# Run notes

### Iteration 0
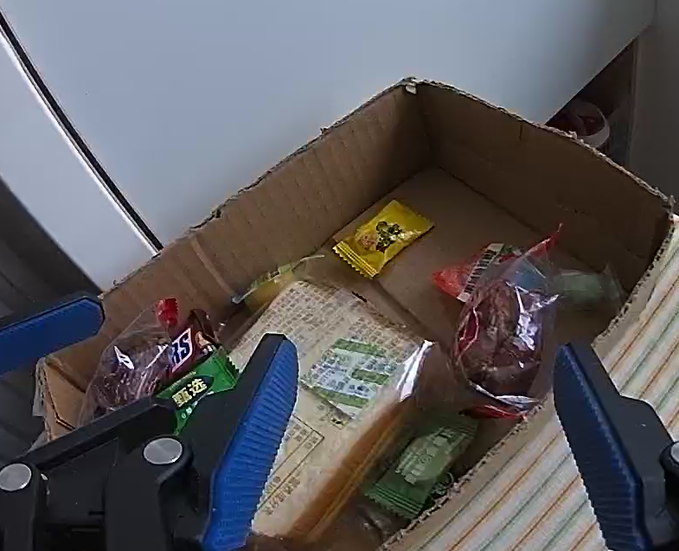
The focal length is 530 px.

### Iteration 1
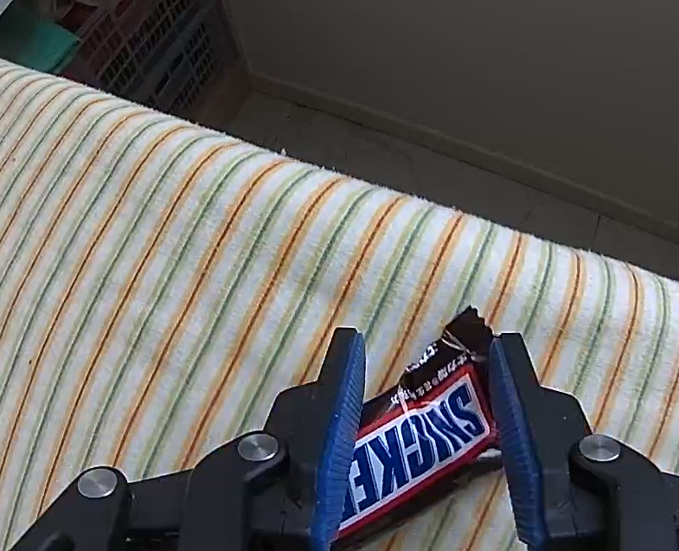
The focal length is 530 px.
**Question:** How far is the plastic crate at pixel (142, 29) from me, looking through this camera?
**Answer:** 61.3 cm

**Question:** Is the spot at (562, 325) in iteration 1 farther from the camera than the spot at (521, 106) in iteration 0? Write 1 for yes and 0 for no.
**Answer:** 0

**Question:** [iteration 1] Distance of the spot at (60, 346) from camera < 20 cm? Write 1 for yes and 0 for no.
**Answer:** 1

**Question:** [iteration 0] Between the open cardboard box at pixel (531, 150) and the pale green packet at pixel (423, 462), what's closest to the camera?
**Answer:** the pale green packet

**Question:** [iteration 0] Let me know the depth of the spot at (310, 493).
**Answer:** 18.5 cm

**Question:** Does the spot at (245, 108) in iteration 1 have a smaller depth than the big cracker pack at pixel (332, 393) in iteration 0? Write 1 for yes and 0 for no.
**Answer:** 0

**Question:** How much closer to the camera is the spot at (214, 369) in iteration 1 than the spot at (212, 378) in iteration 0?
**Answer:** 8.1 cm

